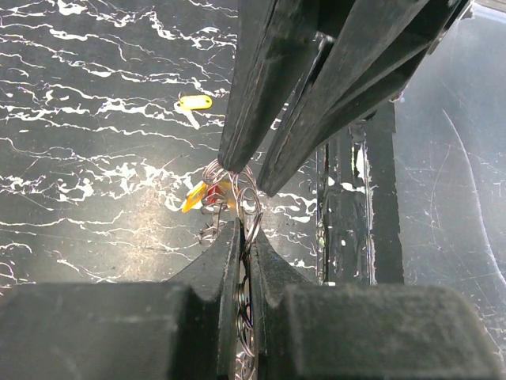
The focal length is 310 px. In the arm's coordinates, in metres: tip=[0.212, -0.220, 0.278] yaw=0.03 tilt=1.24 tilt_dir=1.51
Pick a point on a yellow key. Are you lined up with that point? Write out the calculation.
Yellow key: pixel (195, 102)
Spot straight below the gripper: (198, 279)
Error right in the image ≈ -0.019 m
Error up in the image ≈ 0.259 m
Image right, in the arm's axes = (cos(yaw), sin(yaw)) = (cos(0.03), sin(0.03)) = (1.000, 0.030)
Image up, in the arm's axes = (-sin(yaw), cos(yaw)) = (-0.030, 1.000)
Move = error right × image right + error up × image up = -0.019 × (1.000, 0.030) + 0.259 × (-0.030, 1.000) = (-0.027, 0.258) m
New position = tip + move = (0.212, -0.220) + (-0.027, 0.258) = (0.185, 0.038) m
Length of the move = √((-0.027)² + 0.258²) = 0.259 m
Lined up (within 0.02 m)? 0.259 ≥ 0.02, so no
